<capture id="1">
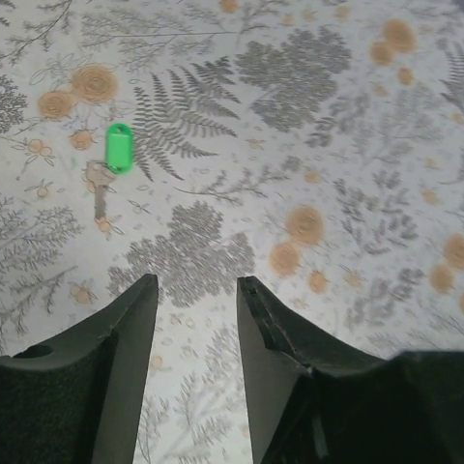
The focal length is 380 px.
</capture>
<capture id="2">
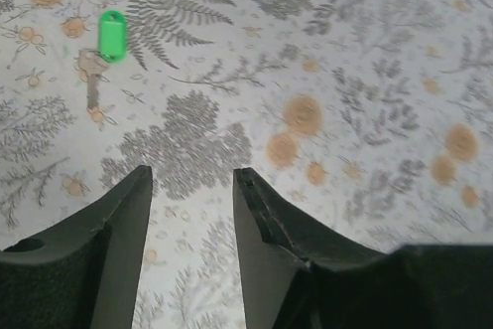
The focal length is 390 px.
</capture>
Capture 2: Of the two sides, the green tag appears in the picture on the left.
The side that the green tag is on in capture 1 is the left.
